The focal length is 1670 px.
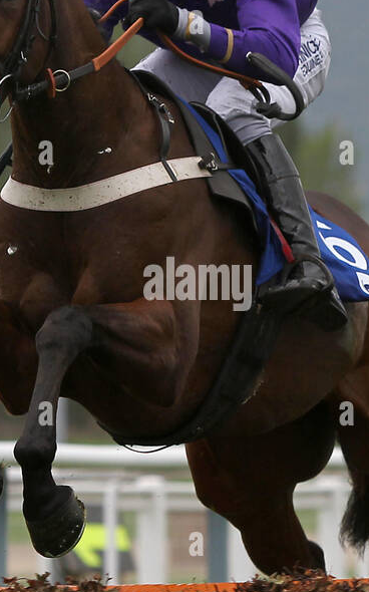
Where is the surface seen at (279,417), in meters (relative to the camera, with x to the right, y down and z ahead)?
(0.30, 0.38, 5.19)

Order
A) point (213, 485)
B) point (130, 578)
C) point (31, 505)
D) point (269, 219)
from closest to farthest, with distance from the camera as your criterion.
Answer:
1. point (31, 505)
2. point (269, 219)
3. point (213, 485)
4. point (130, 578)

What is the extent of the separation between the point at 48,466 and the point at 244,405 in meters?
1.14

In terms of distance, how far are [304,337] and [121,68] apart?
1058 millimetres

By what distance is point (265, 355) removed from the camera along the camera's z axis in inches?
193

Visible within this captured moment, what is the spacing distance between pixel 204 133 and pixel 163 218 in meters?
0.45

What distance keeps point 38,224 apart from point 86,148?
0.80ft

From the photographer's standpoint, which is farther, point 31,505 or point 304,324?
point 304,324

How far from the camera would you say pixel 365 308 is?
216 inches

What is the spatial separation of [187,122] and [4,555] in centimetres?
386

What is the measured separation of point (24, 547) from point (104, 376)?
1279cm

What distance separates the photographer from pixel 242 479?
5.83 m

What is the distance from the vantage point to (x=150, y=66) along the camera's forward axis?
5279mm

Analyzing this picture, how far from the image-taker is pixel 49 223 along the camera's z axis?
177 inches

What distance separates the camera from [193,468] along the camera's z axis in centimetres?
586

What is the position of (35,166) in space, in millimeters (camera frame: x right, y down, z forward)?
(-403, -351, 4519)

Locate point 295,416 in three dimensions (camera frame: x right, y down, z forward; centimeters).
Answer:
(35, 38, 528)

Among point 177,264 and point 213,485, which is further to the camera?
point 213,485

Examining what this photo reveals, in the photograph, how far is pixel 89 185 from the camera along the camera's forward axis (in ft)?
14.7

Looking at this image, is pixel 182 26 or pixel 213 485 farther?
pixel 213 485

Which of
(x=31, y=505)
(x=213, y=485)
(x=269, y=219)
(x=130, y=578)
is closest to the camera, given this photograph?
(x=31, y=505)

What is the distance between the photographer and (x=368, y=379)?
5651 millimetres

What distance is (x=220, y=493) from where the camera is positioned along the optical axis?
588cm
